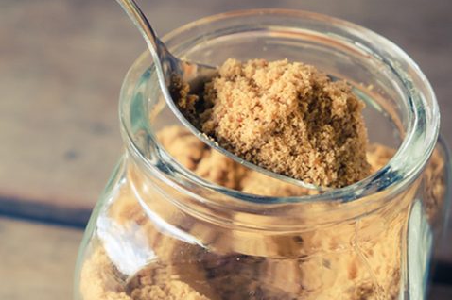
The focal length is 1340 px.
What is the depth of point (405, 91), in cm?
28.7
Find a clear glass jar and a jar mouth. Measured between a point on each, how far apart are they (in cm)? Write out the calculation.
Clear glass jar: at (265, 267), depth: about 27.4 cm
Jar mouth: at (292, 37), depth: about 29.9 cm
Offset across the image: about 5.1 cm
Depth offset = 29.9 - 27.4 = 2.5 cm
Straight-line distance = sqrt(offset across the image^2 + depth offset^2) = sqrt(5.1^2 + 2.5^2) = 5.7 cm
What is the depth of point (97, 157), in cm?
38.5
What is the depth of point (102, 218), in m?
0.292
